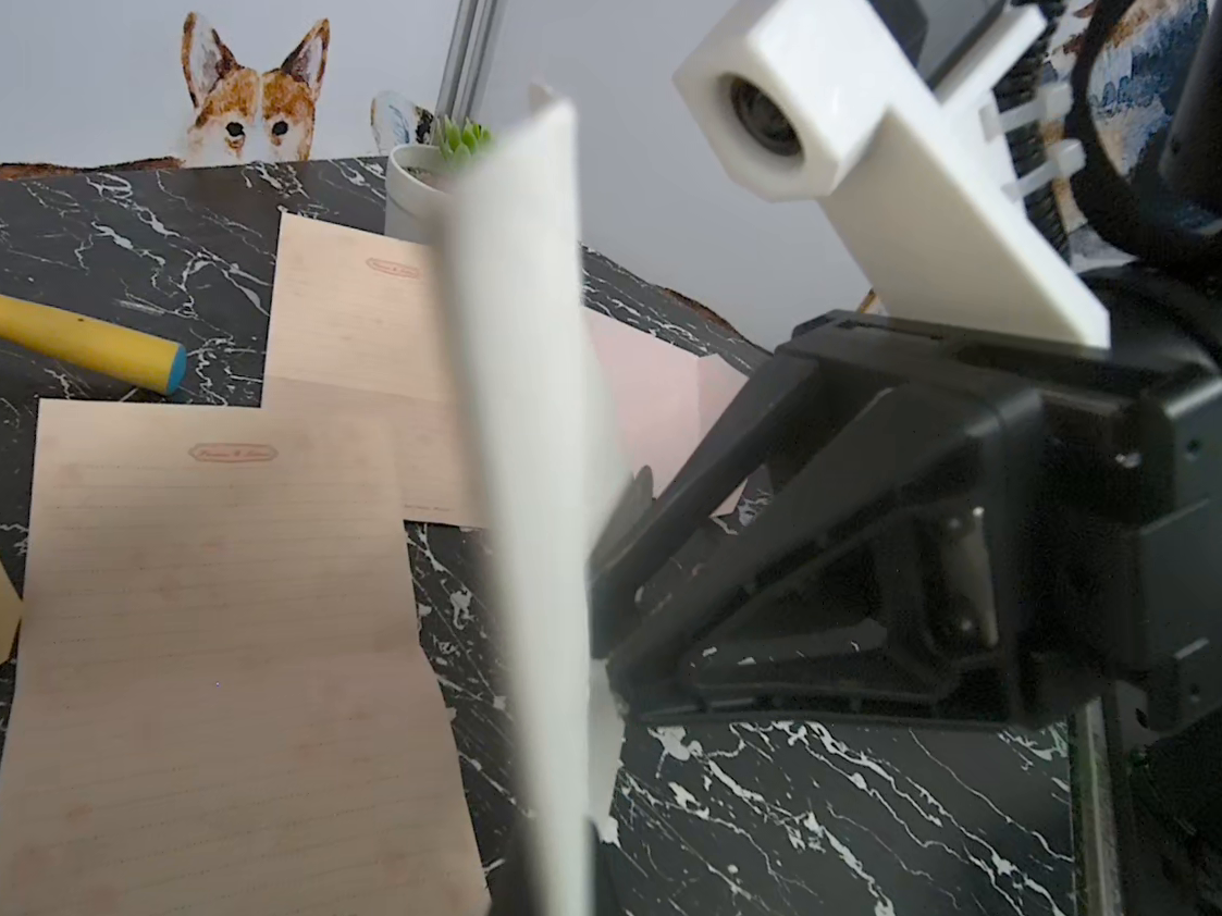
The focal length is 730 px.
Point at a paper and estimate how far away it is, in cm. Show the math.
Pixel: (230, 834)
Edge pixels: (10, 725), (458, 773)
Apparent span = √((458 - 10)² + (773 - 725)²) = 451 px
Real span ≈ 14.5 cm
Depth = focal length · real span / apparent span = 730 · 14.5 / 451 = 23.5 cm
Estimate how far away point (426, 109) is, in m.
0.797
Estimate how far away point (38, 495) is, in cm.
26.8
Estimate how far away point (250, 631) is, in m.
0.280
